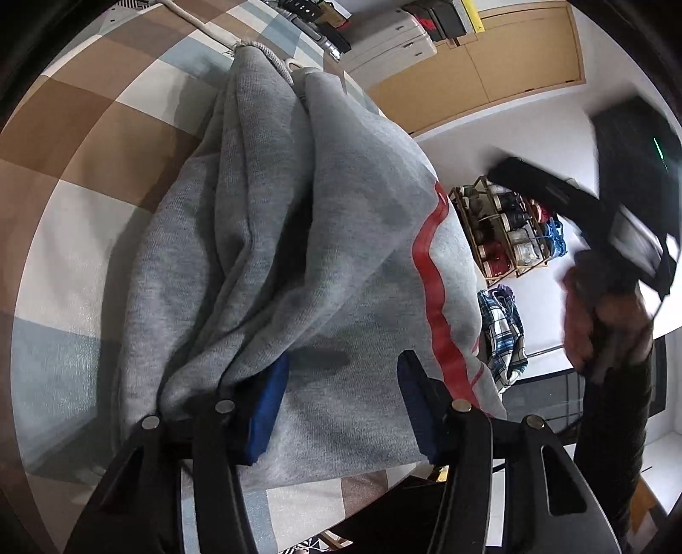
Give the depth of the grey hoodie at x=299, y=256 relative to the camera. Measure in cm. 10.6 centimeters
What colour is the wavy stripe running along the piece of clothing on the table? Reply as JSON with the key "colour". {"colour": "red"}
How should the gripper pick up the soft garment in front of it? Pinch a raised fold of the fabric gently and lift slowly so it doesn't snag or slip.
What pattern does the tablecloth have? Large checks
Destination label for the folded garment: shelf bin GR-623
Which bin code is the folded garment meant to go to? Shelf bin GR-623
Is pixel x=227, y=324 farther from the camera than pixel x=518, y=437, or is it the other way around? pixel x=227, y=324
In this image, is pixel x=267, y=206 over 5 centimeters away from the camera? yes
